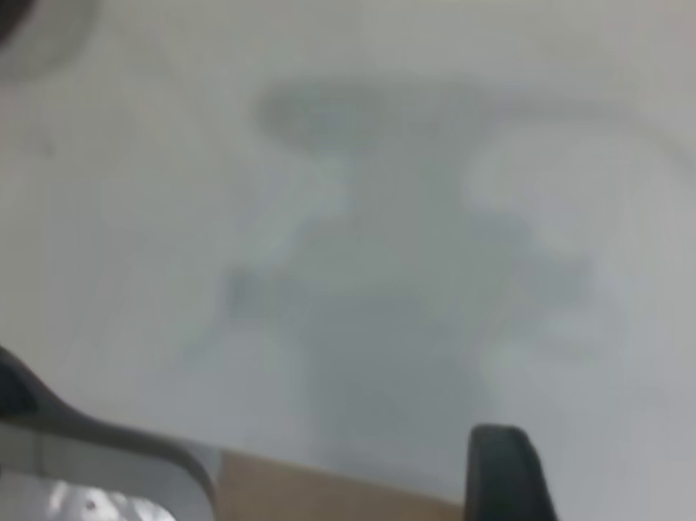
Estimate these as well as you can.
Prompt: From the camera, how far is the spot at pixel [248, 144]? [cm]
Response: Roughly 36.6 centimetres

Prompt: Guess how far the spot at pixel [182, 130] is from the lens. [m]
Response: Roughly 0.362 metres

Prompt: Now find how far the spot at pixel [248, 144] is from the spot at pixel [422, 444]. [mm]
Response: Roughly 155 millimetres

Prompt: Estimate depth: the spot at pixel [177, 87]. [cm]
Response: Roughly 35.9 centimetres

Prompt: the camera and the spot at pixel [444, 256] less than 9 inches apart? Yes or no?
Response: No

